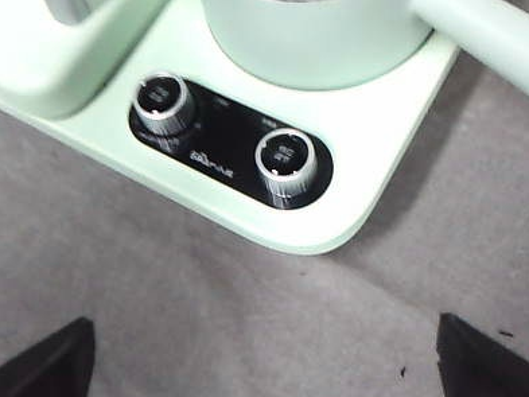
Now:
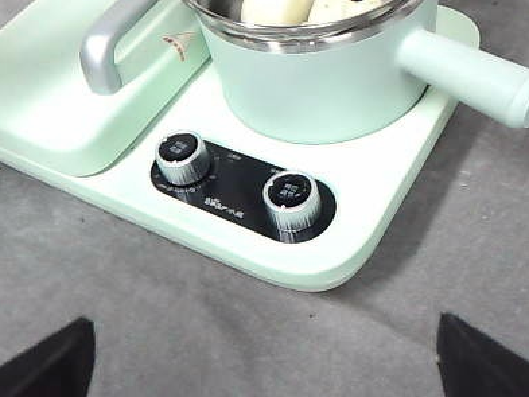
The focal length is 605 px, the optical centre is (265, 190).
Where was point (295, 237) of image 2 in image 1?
[289, 202]
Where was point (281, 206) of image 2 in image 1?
[275, 172]
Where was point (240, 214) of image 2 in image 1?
[229, 173]
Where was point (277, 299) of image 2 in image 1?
[267, 253]
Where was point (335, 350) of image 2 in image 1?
[327, 310]
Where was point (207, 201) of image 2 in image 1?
[193, 155]
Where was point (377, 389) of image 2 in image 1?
[368, 352]
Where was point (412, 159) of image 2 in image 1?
[417, 114]
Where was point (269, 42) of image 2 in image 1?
out of view
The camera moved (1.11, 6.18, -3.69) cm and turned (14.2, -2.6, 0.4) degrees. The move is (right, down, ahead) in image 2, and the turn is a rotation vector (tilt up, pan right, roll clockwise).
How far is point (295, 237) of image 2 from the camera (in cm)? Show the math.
Match in image 1: (289, 202)
Lens distortion: small
Corrected for the turn = (289, 202) rotated by (-14.2, 2.6, -0.4) degrees = (319, 356)
Parallax in y = 356 - 237 = 119 px
Pixels from centre = 356 - 190 = 166 px
Depth = (focal length × move down - pixels from centre × move ahead) / parallax = (605 × 6.18 - 166 × (-3.69)) / 119 = (3738.9 - (-612.54)) / 119 = 4351.44 / 119 = 36.6 cm
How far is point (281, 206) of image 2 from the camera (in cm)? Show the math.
Match in image 1: (275, 172)
Lens distortion: small
Corrected for the turn = (275, 172) rotated by (-14.2, 2.6, -0.4) degrees = (304, 324)
Parallax in y = 324 - 206 = 118 px
Pixels from centre = 324 - 190 = 134 px
Depth = (focal length × move down - pixels from centre × move ahead) / parallax = (605 × 6.18 - 134 × (-3.69)) / 118 = (3738.9 - (-494.46)) / 118 = 4233.36 / 118 = 35.9 cm
